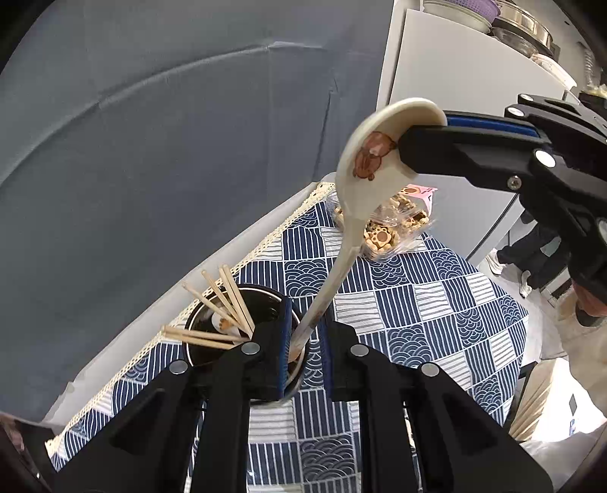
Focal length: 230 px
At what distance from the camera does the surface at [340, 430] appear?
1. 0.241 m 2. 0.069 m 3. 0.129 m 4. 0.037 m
1.

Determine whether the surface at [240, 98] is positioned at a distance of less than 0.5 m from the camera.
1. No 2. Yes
2.

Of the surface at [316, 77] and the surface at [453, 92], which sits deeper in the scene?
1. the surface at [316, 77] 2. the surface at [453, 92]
2.

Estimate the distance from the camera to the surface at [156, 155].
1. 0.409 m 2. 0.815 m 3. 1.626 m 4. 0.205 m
4.

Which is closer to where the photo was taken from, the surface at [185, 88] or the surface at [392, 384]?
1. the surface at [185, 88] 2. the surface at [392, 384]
2.

